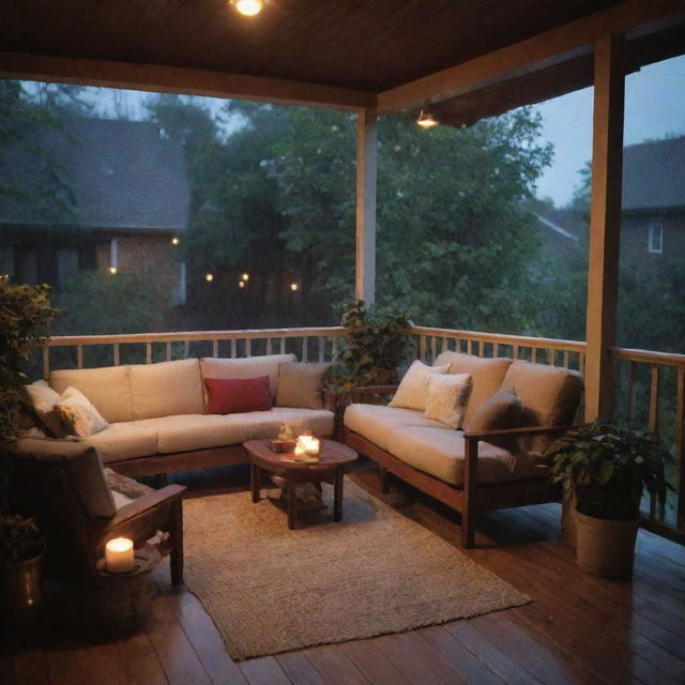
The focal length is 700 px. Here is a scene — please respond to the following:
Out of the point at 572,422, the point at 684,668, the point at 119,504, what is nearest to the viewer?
the point at 684,668

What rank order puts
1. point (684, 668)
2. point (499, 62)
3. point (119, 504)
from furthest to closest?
1. point (499, 62)
2. point (119, 504)
3. point (684, 668)

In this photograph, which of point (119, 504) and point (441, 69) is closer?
point (119, 504)

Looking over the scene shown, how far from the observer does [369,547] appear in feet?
12.4

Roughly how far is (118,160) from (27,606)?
5.03 m

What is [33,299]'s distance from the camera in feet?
13.2

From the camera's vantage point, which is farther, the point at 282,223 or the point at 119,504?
the point at 282,223

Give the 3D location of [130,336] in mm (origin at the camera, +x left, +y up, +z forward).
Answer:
(1581, 44, 5199)

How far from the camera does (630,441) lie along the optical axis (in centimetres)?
345

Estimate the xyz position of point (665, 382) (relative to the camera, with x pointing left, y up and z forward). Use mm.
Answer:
(-2683, -334, 5809)

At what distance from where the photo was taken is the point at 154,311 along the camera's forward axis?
6.79 meters

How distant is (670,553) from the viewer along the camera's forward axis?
3725mm

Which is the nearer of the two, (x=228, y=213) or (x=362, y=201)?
(x=362, y=201)

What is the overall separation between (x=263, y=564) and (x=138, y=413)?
71.0 inches

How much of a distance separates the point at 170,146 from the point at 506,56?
12.4 ft

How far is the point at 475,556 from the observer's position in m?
3.69

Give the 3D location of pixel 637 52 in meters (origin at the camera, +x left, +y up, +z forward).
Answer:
(-1.79, 1.76, 4.25)

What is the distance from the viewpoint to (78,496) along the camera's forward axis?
111 inches

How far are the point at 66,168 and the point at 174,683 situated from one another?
18.0 ft

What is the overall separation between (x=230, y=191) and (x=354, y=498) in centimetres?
413

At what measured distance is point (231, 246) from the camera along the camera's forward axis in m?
7.38

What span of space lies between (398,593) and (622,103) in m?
3.00

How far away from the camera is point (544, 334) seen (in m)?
7.72
